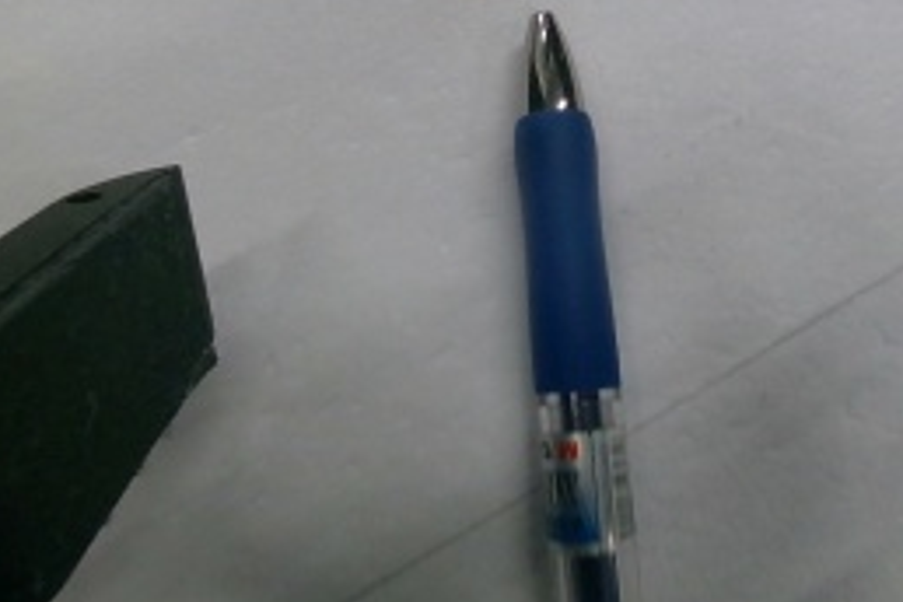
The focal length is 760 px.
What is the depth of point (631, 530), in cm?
10.7
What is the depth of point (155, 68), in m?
0.111
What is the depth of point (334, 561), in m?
0.104
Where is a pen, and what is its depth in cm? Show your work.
Location: (572, 330)
Opposite edges: (533, 353), (613, 348)
Apparent size = sqrt((613 - 533)**2 + (353 - 348)**2) = 80 px
Real size ~ 1.1 cm
Distance from the camera = focal length * real size / apparent size = 760 * 1.1 / 80 = 10.5 cm
